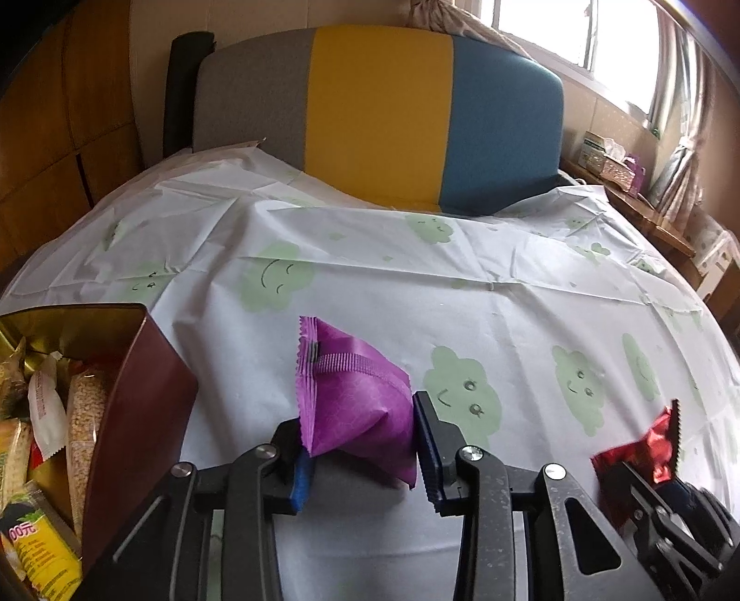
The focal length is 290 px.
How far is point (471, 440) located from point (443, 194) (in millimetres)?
728

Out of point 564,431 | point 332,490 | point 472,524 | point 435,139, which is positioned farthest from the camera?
point 435,139

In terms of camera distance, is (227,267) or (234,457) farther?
(227,267)

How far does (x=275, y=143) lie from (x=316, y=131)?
0.117 meters

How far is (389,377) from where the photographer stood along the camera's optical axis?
0.096 metres

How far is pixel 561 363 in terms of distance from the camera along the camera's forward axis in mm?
157

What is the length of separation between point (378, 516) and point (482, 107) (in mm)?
845

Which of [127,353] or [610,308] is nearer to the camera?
[127,353]

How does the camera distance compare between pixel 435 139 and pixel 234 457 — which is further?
pixel 435 139

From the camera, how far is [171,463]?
0.086 meters

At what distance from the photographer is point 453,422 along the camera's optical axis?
12.5 centimetres

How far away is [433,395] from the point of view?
0.135m

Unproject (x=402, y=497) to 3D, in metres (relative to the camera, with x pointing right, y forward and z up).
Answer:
(0.014, 0.097, -0.081)

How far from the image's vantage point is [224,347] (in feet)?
0.468

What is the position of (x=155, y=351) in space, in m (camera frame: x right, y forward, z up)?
(-0.085, 0.088, -0.018)

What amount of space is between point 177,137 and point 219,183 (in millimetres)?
689

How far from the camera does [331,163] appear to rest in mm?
699

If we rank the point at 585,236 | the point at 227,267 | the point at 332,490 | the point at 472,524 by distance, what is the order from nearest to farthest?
the point at 472,524 < the point at 332,490 < the point at 227,267 < the point at 585,236

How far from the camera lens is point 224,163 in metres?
0.403

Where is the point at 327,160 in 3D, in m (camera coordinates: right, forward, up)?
(-0.113, 0.695, 0.378)

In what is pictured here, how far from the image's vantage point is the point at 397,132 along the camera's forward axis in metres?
0.648

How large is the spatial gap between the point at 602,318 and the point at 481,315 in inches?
5.35

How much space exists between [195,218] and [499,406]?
0.312m
